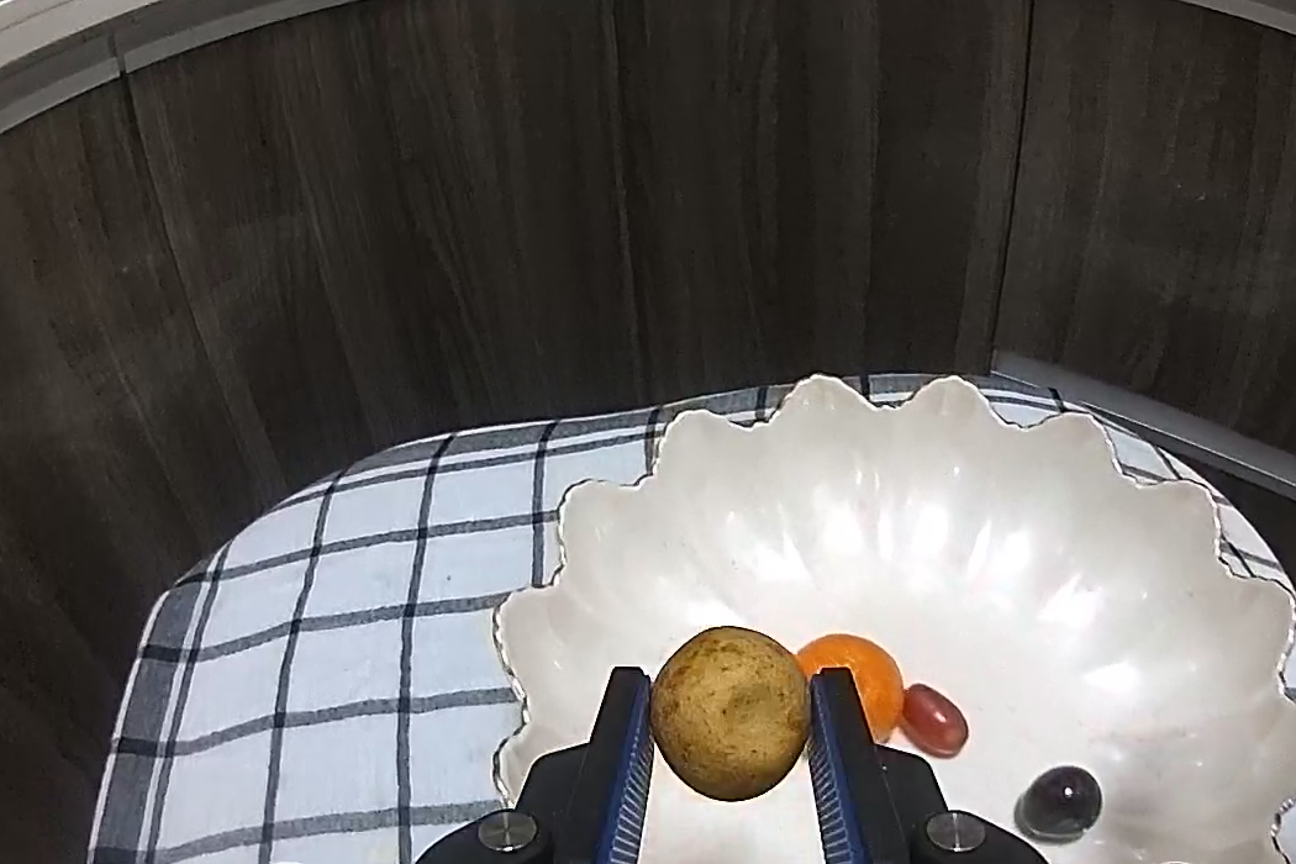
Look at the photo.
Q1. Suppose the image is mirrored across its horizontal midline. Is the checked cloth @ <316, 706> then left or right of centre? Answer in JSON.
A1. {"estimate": "left"}

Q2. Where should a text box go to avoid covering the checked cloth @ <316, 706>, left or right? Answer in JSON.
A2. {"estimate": "right"}

